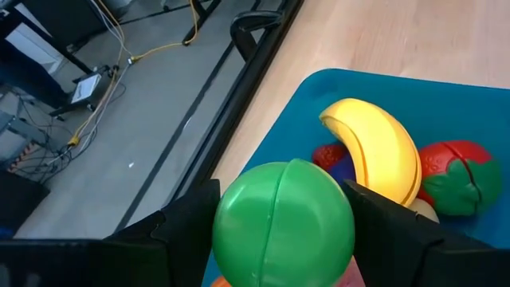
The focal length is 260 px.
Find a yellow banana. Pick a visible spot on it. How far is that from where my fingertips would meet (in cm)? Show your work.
Where the fingertips would meet: at (281, 191), depth ≈ 11.0 cm
Yellow banana: at (382, 147), depth ≈ 14.0 cm
Forward = object depth − fingertip depth = 14.0 − 11.0 = 3.0 cm
Right of the fingertips ≈ 5.8 cm
Down from the fingertips ≈ -1.8 cm
Total distance = √(forward² + right² + down²) = √(3.0² + 5.8² + (-1.8)²) = 6.8 cm
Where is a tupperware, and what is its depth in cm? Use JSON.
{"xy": [470, 104], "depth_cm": 12.9}
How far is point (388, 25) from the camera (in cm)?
27.1
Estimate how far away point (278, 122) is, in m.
0.172
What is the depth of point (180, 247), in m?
0.065
